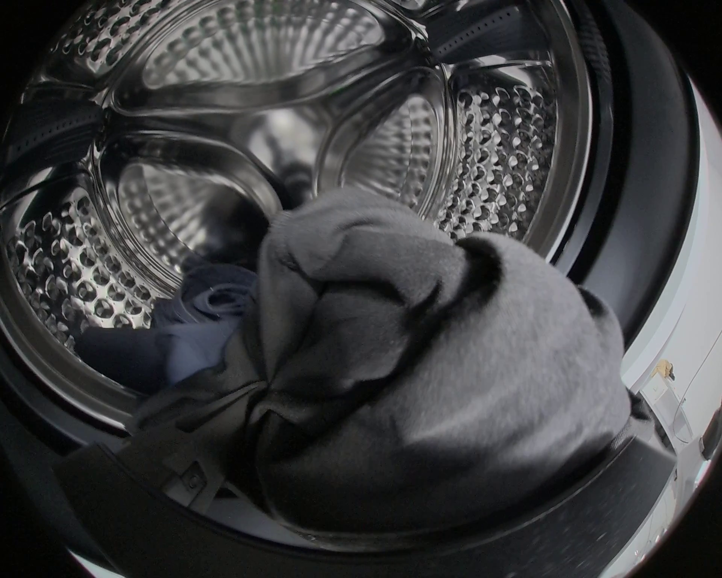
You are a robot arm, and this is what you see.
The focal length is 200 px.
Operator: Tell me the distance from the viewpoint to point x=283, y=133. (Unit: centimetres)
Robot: 16.3 cm
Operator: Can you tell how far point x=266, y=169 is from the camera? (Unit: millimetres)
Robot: 180 mm
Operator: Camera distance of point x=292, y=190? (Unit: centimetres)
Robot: 20.3 cm
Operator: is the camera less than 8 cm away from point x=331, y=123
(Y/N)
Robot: N
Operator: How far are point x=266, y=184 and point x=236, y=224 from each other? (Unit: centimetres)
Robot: 7.3 cm
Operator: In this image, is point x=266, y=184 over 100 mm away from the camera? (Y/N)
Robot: Y
